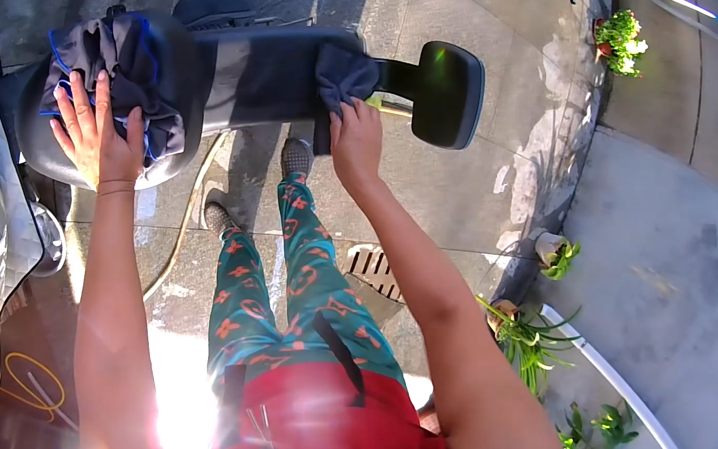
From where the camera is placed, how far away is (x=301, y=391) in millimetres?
360

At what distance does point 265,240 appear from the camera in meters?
1.240

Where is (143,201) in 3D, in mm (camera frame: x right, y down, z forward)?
(-760, -93, 958)

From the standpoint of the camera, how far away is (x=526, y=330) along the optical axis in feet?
6.305

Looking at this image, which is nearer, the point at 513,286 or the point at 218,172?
the point at 218,172

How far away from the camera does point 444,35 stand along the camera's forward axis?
3.707 feet

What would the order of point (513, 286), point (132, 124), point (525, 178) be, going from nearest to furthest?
point (132, 124), point (525, 178), point (513, 286)

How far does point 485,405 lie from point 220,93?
0.520 m

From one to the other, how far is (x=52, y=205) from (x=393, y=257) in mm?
1192

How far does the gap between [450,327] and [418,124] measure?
30.8cm

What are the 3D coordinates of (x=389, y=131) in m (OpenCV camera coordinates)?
(0.125, -0.367, 1.243)

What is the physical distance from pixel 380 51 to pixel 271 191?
67.7 centimetres

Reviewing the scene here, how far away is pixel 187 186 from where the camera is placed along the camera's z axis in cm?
100.4

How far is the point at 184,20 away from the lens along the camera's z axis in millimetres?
576

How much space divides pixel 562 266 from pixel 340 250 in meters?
1.512

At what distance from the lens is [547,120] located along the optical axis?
5.160 ft

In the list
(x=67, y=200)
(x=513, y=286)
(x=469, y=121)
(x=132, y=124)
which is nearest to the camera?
(x=132, y=124)

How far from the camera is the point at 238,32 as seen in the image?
0.400 m

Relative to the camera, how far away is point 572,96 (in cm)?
153.4

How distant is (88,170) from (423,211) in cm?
137.7

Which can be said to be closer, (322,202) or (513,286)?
(322,202)

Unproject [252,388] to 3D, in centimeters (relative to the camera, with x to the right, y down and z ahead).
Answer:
(-13.2, 21.2, 35.9)
